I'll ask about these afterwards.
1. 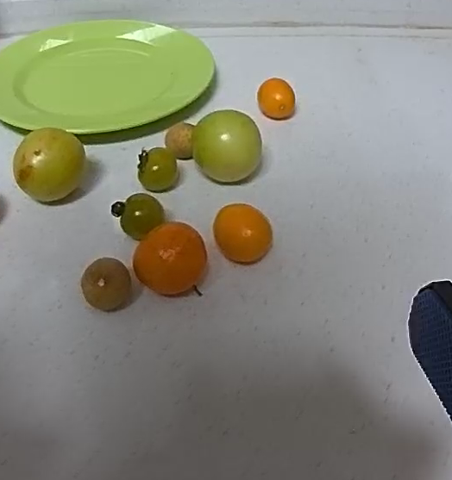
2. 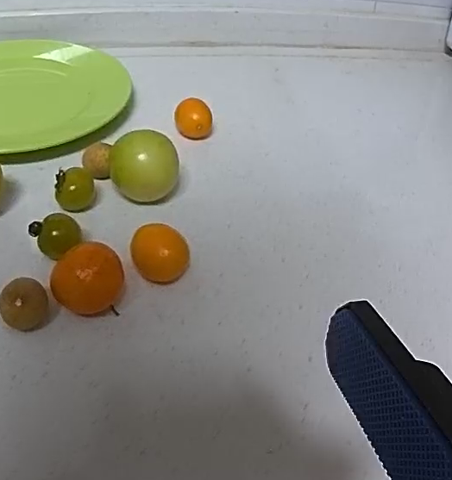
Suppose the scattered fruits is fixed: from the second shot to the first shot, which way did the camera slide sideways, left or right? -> left
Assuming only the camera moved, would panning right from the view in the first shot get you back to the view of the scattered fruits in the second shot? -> yes
